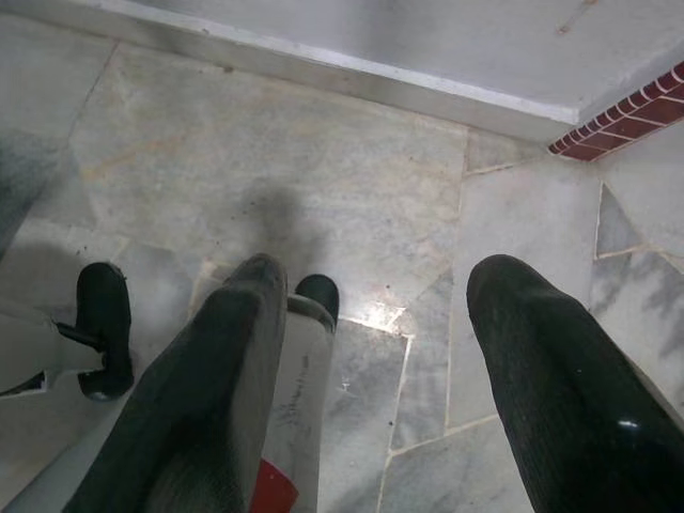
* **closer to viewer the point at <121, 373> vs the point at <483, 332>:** the point at <483, 332>
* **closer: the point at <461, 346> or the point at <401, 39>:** the point at <401, 39>
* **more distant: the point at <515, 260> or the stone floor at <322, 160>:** the stone floor at <322, 160>
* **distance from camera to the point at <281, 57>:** 23.6 in
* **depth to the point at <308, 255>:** 25.5 in
